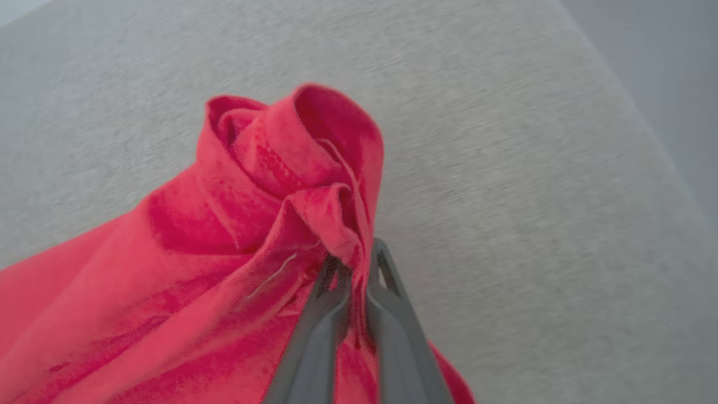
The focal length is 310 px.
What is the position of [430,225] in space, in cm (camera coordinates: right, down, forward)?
(3.7, 1.2, 16.6)

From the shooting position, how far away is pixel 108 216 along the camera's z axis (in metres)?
0.182

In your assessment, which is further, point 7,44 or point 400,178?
point 7,44

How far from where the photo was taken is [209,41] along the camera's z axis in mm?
223

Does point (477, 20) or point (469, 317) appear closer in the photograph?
point (469, 317)

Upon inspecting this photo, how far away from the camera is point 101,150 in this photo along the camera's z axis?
0.199m

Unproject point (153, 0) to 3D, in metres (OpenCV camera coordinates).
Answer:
(-0.173, -0.170, 0.251)

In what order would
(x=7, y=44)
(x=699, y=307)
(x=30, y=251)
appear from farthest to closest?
(x=7, y=44) > (x=30, y=251) > (x=699, y=307)

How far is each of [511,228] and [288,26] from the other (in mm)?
198

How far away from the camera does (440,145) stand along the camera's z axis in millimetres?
178

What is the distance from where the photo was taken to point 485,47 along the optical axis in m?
0.196

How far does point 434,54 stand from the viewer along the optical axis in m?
0.198

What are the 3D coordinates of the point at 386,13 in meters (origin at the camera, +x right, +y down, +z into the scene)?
(0.019, -0.131, 0.215)

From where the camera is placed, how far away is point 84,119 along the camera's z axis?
0.211m

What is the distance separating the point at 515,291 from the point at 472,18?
0.172 meters

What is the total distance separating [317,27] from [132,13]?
6.58 inches

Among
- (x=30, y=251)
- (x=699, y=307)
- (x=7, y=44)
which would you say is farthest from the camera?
(x=7, y=44)

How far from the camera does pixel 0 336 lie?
0.537 feet

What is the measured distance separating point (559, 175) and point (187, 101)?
0.756 ft

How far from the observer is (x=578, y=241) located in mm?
160

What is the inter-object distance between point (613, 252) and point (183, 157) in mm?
243

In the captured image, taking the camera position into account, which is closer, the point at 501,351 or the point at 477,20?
the point at 501,351

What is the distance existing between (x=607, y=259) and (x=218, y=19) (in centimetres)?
29.3
